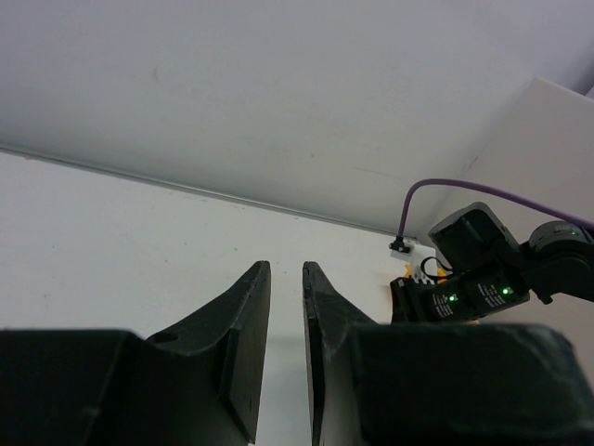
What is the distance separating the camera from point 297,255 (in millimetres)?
761

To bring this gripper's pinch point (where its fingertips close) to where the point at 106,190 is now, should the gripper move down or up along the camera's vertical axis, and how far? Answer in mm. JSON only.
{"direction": "up", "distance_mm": 84}

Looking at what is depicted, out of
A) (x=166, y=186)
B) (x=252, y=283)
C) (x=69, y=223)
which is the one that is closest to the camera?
(x=252, y=283)

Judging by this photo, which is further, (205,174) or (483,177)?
(483,177)

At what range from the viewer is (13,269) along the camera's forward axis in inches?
18.25

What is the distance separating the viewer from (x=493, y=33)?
789mm

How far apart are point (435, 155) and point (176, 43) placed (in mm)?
676

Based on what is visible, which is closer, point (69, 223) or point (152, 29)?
point (69, 223)

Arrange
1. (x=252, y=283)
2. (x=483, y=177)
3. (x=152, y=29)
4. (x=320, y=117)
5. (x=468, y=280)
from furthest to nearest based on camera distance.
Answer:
(x=483, y=177), (x=320, y=117), (x=152, y=29), (x=468, y=280), (x=252, y=283)

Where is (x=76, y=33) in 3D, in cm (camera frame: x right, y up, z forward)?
(-36.9, 32.1, 59.3)

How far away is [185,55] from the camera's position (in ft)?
2.15

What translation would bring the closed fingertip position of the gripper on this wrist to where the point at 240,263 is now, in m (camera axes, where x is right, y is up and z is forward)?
(-0.101, -0.048, 0.514)

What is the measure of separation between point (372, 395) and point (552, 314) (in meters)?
0.94

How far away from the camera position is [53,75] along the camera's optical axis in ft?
2.03

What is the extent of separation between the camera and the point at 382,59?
0.76 meters

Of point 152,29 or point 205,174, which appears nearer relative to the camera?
point 152,29

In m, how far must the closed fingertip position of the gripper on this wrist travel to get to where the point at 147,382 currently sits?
0.11

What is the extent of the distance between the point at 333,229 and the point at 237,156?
11.60 inches

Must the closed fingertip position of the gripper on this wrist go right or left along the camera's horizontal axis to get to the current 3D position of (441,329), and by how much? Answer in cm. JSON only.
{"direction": "right", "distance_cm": 1.9}

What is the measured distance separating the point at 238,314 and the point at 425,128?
911mm

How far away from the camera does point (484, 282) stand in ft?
1.28

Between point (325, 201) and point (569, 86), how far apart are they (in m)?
0.70

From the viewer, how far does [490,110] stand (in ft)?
3.01

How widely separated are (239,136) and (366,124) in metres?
0.29

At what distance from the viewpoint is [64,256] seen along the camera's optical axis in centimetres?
51.2

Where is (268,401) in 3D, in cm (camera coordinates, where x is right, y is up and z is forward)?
(-4.1, -23.0, 47.9)

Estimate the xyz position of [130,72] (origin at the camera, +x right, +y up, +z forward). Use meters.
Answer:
(-0.306, 0.282, 0.649)
